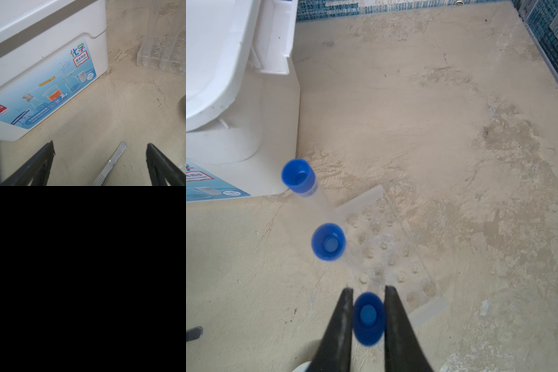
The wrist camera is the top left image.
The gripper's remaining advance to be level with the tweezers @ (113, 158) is 43 millimetres.
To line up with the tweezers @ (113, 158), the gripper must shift right.
